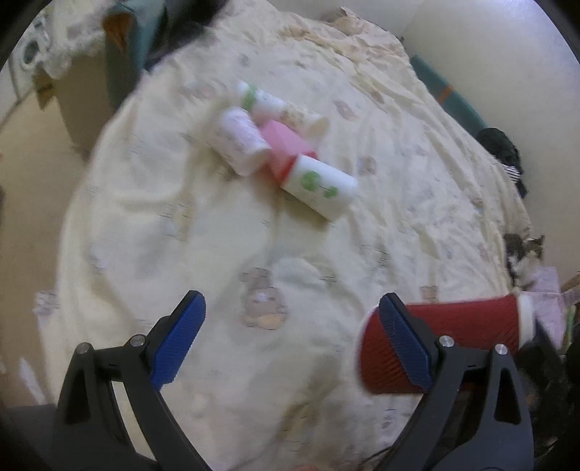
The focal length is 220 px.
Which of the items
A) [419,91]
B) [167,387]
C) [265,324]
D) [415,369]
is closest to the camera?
[415,369]

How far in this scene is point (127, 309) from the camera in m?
0.146

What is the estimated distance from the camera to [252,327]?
0.212 meters

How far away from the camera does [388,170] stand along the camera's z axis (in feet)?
1.356

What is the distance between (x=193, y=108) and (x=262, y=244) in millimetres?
228

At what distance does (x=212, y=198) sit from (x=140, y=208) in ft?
0.299

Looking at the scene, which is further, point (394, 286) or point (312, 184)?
point (394, 286)

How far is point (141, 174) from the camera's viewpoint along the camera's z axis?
0.692 ft

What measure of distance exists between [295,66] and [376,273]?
1.867ft

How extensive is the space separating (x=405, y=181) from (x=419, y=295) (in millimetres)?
238

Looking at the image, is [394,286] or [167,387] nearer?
[167,387]

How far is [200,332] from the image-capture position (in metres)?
0.190

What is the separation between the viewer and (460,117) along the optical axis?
0.847 metres

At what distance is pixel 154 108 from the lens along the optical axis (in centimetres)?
23.6

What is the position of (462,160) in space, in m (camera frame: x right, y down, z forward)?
(0.592, -0.249, 0.575)

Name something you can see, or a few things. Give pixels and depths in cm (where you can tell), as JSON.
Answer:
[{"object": "cream bear-print duvet", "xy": [218, 235], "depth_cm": 24.5}, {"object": "pink box", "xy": [286, 148], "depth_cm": 27.1}, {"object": "cat", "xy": [521, 254]}]

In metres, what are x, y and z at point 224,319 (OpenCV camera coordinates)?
(-0.068, 0.088, 0.206)

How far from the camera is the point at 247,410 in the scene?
15.3 cm
